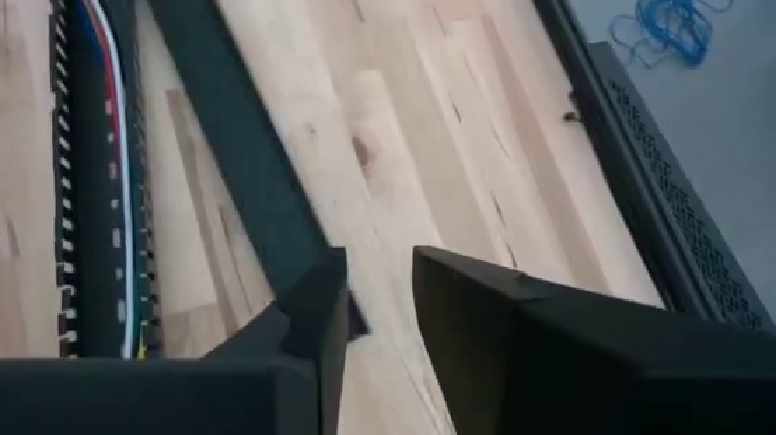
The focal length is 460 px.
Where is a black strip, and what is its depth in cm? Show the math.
Location: (287, 238)
Endpoints: (197, 115), (255, 89)
Size in the image = √((255 - 197)² + (115 - 89)²) = 64 px
Actual size ≈ 4.9 cm
Depth = focal length · actual size / size in the image = 460 · 4.9 / 64 = 35.2 cm
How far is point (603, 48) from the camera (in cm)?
80.6
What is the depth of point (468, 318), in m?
0.080
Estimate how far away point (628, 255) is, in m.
0.391
